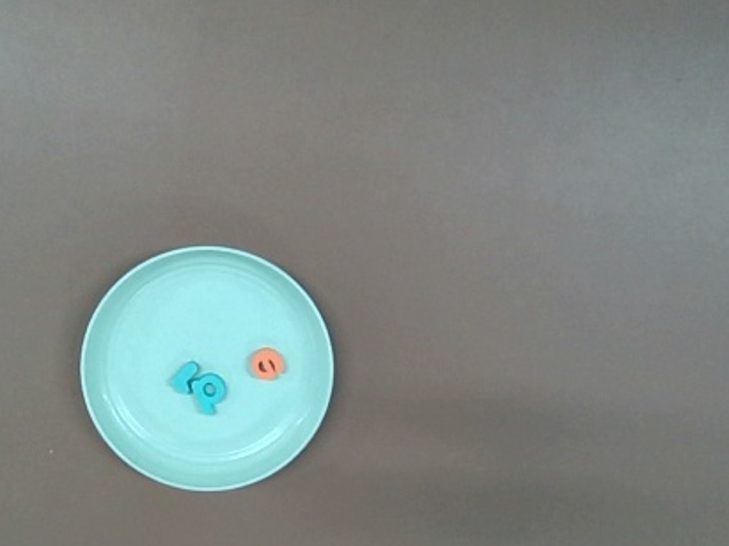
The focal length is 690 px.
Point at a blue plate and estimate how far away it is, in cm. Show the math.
Location: (206, 307)
Edge pixels: (80, 368), (332, 368)
Size in the image = 332 - 80 = 252 px
Actual size ≈ 19.7 cm
Distance from the camera = focal length * actual size / size in the image = 690 * 19.7 / 252 = 53.9 cm
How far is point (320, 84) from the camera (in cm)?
52.5
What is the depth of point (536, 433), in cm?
58.5
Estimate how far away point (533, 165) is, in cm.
54.3
